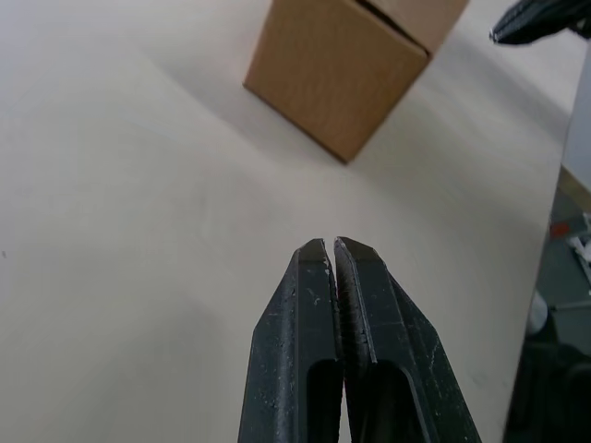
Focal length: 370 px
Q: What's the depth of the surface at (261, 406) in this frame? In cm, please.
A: 5.6 centimeters
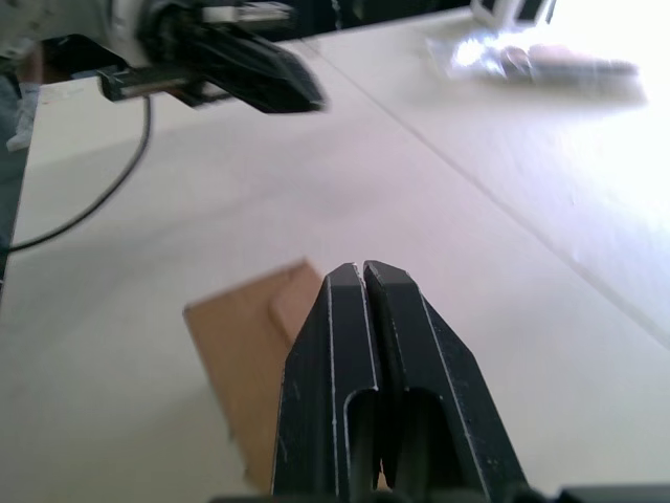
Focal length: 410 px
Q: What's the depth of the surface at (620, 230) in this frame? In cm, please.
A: 29.5 centimeters
